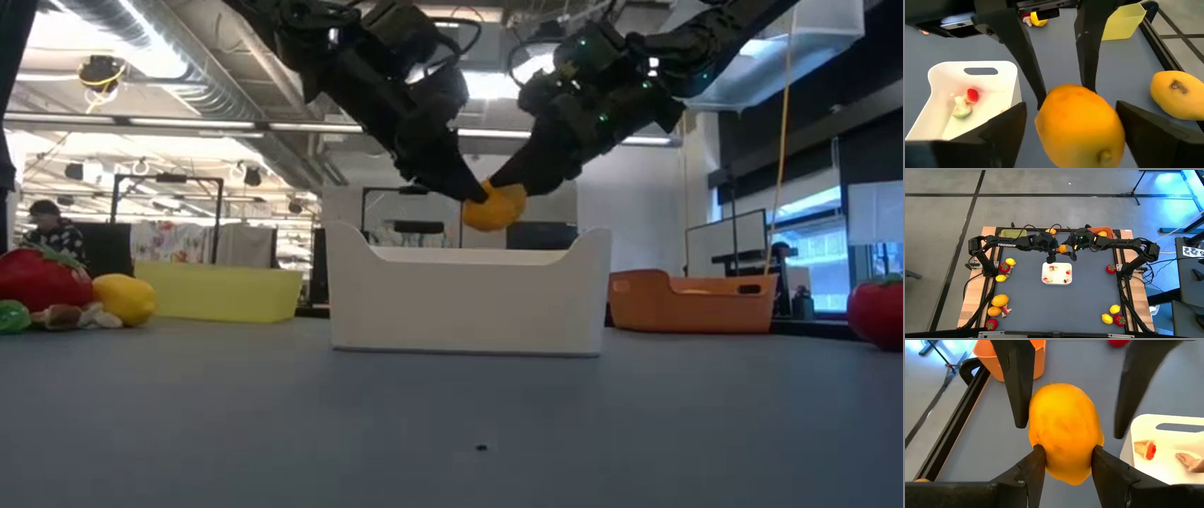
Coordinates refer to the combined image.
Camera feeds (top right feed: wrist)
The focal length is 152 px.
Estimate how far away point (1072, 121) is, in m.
0.085
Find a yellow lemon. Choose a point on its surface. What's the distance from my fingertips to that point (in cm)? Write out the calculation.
Where the fingertips would meet: at (1068, 109), depth ≈ 10.9 cm
Yellow lemon: at (1175, 93), depth ≈ 23.0 cm
Forward = object depth - fingertip depth = 23.0 - 10.9 = 12.1 cm
Right of the fingertips ≈ 17.5 cm
Down from the fingertips ≈ -0.3 cm
Total distance = sqrt(forward^2 + right^2 + down^2) = sqrt(12.1^2 + 17.5^2 + (-0.3)^2) = 21.3 cm
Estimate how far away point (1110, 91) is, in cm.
29.8
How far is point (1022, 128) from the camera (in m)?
0.095
